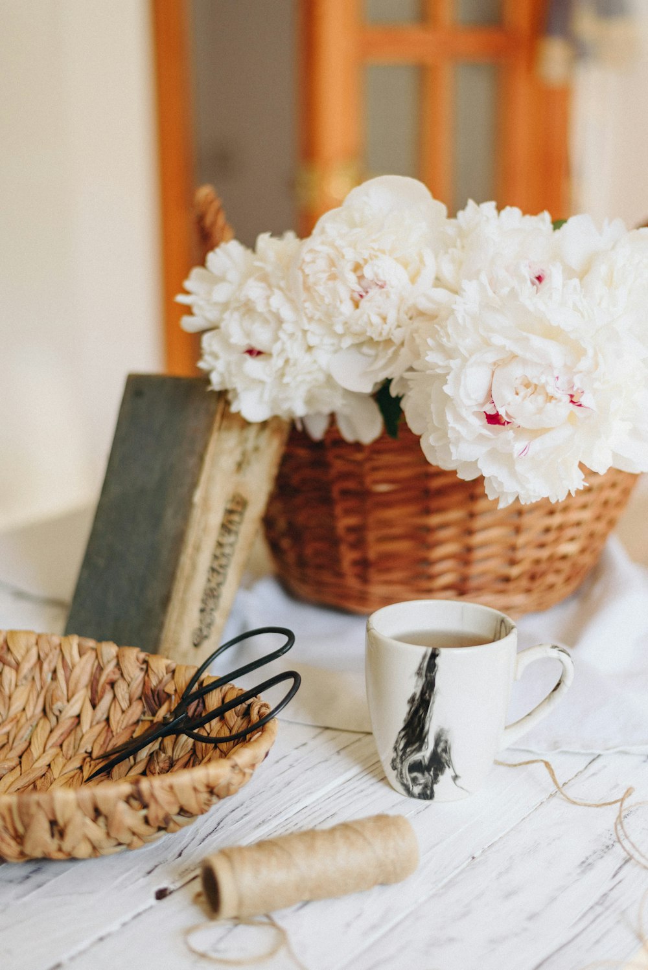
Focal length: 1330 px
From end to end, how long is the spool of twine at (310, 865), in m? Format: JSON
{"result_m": 0.103}
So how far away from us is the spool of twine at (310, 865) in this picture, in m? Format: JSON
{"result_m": 0.627}
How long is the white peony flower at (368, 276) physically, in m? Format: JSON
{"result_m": 0.126}
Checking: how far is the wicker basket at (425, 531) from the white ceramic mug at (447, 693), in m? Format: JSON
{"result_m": 0.216}
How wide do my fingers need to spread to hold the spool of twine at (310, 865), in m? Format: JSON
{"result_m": 0.032}
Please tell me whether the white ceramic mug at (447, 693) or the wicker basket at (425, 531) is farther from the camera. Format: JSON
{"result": "wicker basket"}
